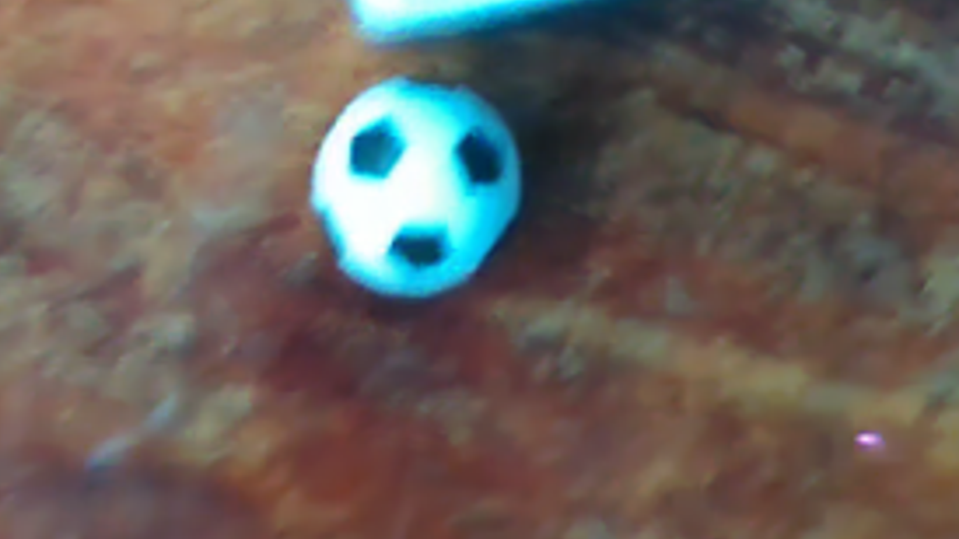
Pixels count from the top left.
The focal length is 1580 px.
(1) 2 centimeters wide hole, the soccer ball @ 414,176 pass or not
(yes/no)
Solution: No
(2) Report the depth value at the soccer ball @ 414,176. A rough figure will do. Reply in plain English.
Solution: The estimated depth of the soccer ball @ 414,176 from the camera is 26 centimeters.
